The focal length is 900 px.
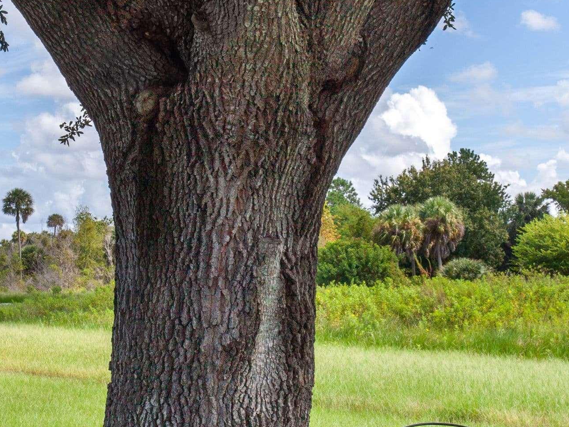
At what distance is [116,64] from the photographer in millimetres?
4555

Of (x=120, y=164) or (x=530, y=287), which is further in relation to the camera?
(x=530, y=287)

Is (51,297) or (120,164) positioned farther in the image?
(51,297)

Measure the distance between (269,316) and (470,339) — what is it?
17292 mm

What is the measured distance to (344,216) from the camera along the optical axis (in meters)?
58.1

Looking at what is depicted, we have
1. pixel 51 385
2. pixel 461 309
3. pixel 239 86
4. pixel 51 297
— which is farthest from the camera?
pixel 51 297

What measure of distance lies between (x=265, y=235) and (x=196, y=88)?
78 cm

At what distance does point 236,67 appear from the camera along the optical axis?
14.2 feet

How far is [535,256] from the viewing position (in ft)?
157

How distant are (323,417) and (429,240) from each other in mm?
33955

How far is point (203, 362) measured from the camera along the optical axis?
4293 mm

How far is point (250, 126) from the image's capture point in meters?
4.35

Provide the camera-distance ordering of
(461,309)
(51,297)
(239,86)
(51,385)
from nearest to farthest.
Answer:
(239,86)
(51,385)
(461,309)
(51,297)

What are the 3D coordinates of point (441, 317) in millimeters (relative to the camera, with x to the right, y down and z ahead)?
(3961, 2648, 23056)

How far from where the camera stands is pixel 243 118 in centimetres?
434

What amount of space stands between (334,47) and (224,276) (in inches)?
50.9

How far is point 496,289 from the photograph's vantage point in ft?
80.8

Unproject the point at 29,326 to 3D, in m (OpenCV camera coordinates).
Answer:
(-8.09, 3.57, 28.01)

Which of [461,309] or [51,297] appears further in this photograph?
[51,297]

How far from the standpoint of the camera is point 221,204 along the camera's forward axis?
434 cm

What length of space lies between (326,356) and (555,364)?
461 cm

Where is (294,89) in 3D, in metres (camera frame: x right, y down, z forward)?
(0.05, -0.60, 4.43)

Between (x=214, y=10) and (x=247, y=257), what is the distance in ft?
3.99
